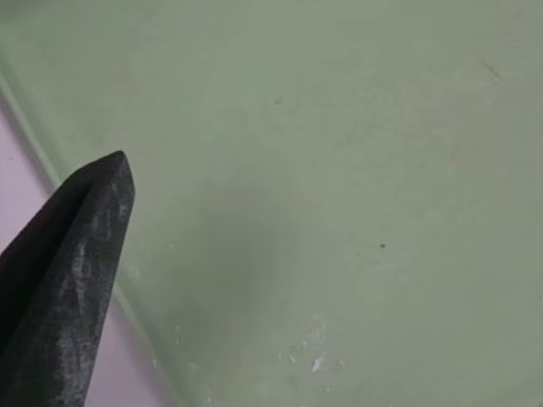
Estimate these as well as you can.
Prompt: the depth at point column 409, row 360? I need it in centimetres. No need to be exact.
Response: 25

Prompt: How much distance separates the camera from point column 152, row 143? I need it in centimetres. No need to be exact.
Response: 26

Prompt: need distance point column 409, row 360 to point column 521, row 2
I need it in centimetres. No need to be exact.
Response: 14

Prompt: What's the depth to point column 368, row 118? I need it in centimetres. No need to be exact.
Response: 26

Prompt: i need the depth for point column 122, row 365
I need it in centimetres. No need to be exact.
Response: 25

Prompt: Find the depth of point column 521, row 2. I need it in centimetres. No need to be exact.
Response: 27

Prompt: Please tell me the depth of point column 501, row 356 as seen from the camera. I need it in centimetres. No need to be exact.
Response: 25

